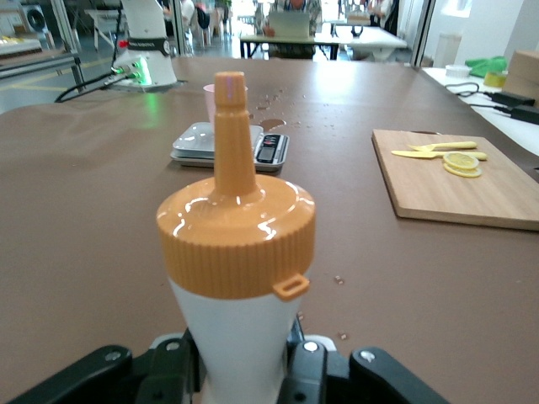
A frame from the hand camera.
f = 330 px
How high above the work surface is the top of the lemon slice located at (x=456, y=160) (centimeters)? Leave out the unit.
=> 2.9
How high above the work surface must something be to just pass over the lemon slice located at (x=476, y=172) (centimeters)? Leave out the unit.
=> 2.1
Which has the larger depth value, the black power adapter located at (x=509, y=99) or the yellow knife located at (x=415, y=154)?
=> black power adapter
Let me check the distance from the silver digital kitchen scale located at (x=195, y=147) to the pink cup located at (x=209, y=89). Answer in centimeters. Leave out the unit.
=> 10.5
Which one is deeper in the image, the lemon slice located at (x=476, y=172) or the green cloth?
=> green cloth
